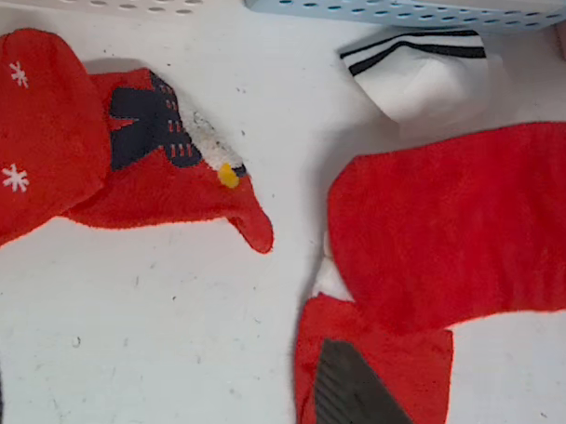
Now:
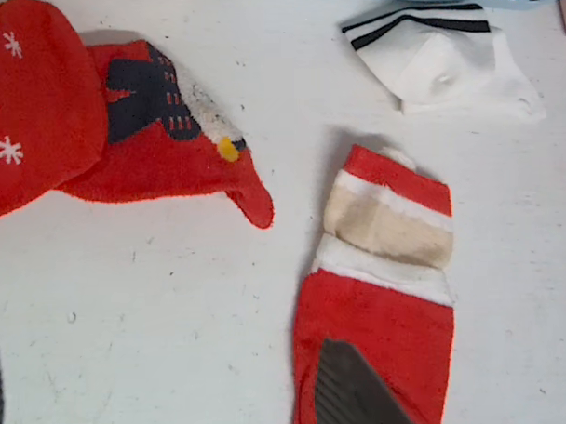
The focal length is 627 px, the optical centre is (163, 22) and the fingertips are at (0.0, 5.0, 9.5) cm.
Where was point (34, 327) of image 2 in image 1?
[39, 352]
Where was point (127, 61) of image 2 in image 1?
[129, 90]
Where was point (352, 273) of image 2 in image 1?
[352, 297]
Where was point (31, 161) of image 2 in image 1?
[36, 188]
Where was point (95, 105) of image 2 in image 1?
[98, 133]
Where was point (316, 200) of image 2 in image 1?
[316, 224]
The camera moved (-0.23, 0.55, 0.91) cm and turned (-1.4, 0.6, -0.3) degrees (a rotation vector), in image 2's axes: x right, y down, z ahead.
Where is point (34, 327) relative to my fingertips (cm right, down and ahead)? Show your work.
Match in image 1: (39, 352)
Lens distortion: small
Without the rotation = (39, 352) rotated by (1.4, -0.6, 0.3) degrees = (32, 333)
Parallax in y = 333 - 327 = 6 px, too small to triangulate
Estimated depth ~ 26.9 cm
Right of the camera ~ -5.5 cm
Down from the camera ~ 12.3 cm
Offset = (right, down, depth) - fingertips = (-5.5, 12.3, 26.9) - (0.0, 5.0, 9.5) = (-5.5, 7.3, 17.4) cm
Between the fingers? no
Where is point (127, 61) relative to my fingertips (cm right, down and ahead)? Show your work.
Match in image 1: (129, 90)
Lens distortion: small, but non-square pixels can throw off triangulation
Estimated depth ~ 29.5 cm
Right of the camera = (x - centre x) * depth / focal length = (127 - 163) * 29.5 / 627 = -1.7 cm
Down from the camera = (y - centre y) * depth / focal length = (61 - 22) * 29.5 / 627 = 1.8 cm
Offset = (right, down, depth) - fingertips = (-1.7, 1.8, 29.5) - (0.0, 5.0, 9.5) = (-1.7, -3.2, 20.0) cm
Between the fingers? no
